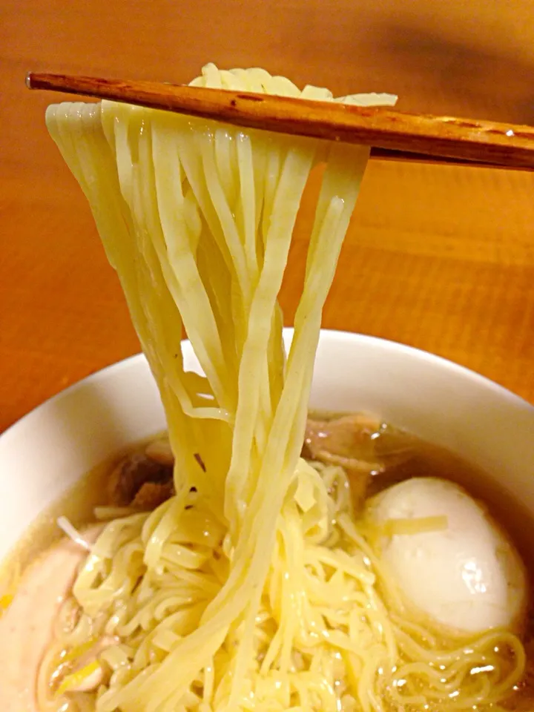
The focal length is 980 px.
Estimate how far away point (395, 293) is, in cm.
32.9
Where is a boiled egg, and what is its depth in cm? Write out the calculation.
Position in the image: (449, 556)
Endpoints: (386, 489), (515, 627)
Span in the image = sqrt((515 - 386)^2 + (627 - 489)^2) = 189 px
Actual span ≈ 5.0 cm
Distance = focal length * actual span / span in the image = 980 * 5.0 / 189 = 25.9 cm
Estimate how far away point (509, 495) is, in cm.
27.3
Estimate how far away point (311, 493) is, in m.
0.256
